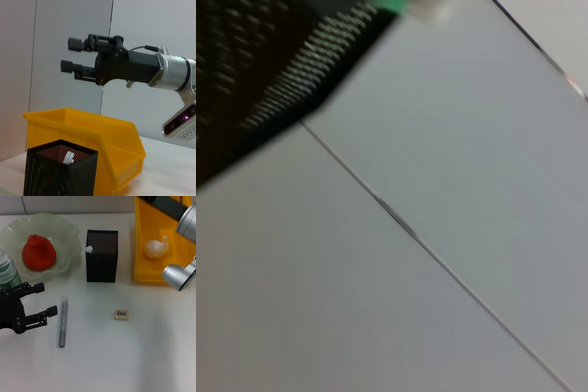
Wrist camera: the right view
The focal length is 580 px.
What's the depth to the pen holder @ (203, 53) in inches? Roughly is fine.
6
Work out whether the surface at (274, 298) or the surface at (579, 292) is the more distant one.
surface at (579, 292)
Which one's nearer, the surface at (271, 339) or the surface at (539, 25)?
surface at (271, 339)
Out of the surface at (203, 140) and the surface at (316, 31), which is closer in?
surface at (316, 31)
Tell me the distance between the camera and the surface at (224, 65). Report lengths in inches. Roughly is fine.
6
